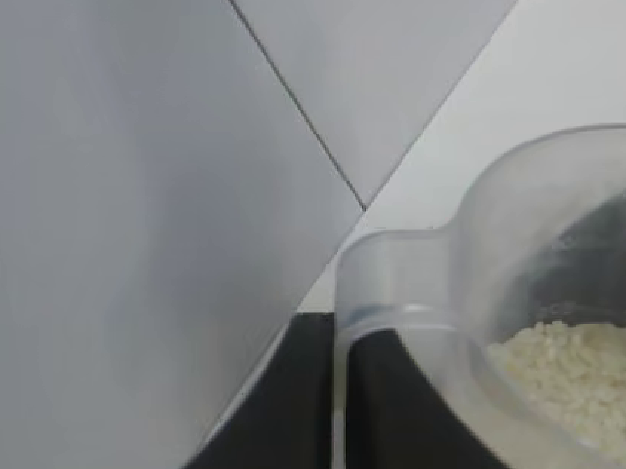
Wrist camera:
**In terms of depth, which comes first from the camera: pixel 172,49 or pixel 387,352?**
Pixel 387,352

**need distance pixel 298,450 to pixel 350,27**
~44.4 centimetres

**Has pixel 309,76 got more than 35 centimetres of space between it and the camera? Yes or no?**
Yes

**How much distance separates the camera from pixel 350,27?**
~49.5 centimetres

**I'd like the distance from the camera to pixel 298,450.**
~8.2 centimetres

